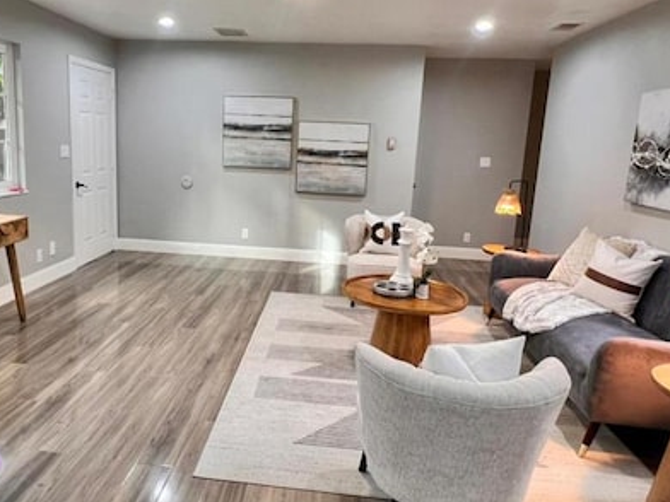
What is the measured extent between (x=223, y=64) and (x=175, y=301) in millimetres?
2997

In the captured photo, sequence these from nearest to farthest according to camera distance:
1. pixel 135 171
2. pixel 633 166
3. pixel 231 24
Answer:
pixel 633 166, pixel 231 24, pixel 135 171

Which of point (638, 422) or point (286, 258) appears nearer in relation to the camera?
point (638, 422)

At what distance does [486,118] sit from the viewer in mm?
6785

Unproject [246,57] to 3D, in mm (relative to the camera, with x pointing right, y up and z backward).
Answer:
(-1048, 2273, -5951)

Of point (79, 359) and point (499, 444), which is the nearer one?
point (499, 444)

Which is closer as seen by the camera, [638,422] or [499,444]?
[499,444]

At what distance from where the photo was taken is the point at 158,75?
6.00m

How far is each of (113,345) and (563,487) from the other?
279cm

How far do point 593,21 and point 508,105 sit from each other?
2.19 metres

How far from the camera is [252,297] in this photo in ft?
15.9

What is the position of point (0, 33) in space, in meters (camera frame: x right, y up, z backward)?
(-2.66, 1.73, -3.81)

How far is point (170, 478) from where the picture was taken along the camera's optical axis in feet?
7.36

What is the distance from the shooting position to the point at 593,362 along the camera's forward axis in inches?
106

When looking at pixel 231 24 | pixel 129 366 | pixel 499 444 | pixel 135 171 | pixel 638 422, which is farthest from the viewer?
pixel 135 171

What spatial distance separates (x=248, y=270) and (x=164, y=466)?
3592 millimetres

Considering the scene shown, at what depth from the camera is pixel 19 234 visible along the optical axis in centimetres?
374

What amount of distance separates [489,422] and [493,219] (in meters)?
5.64

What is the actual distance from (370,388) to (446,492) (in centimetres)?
42

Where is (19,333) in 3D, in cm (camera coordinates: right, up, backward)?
(-231, -61, -360)

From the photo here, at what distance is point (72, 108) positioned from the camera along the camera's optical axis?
5.00 metres

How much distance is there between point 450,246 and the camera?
23.4 feet

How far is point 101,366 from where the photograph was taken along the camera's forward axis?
10.6 ft
